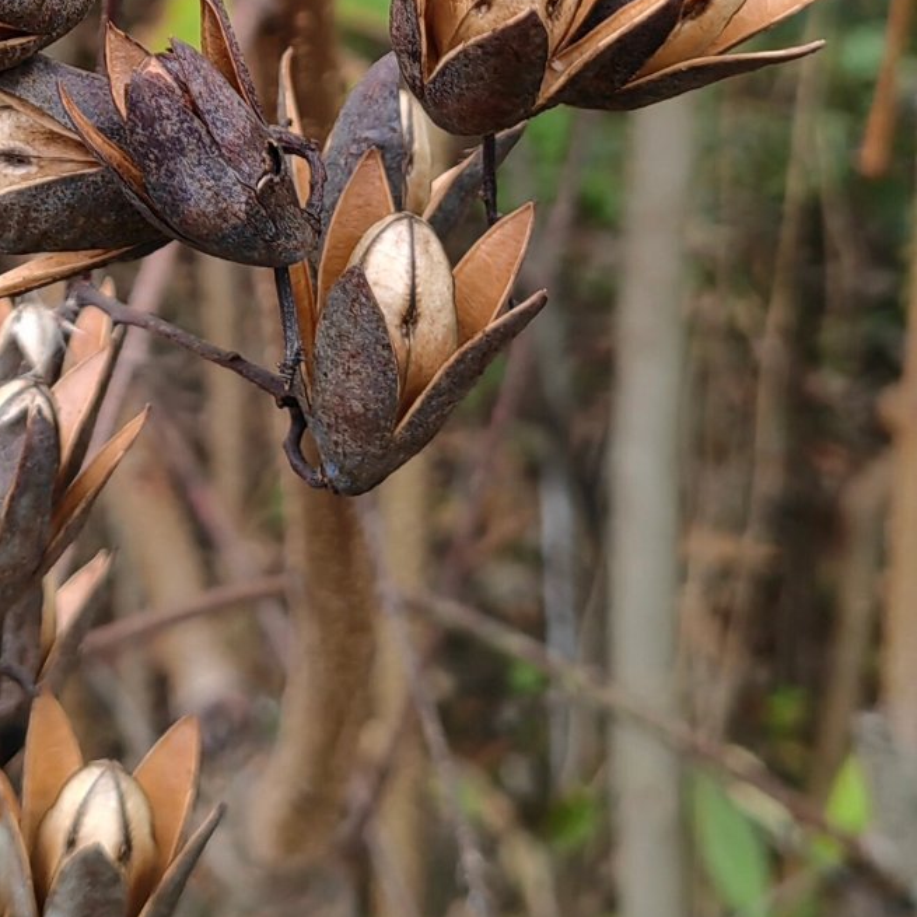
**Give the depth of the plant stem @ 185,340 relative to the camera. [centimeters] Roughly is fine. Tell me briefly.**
21cm from the camera.

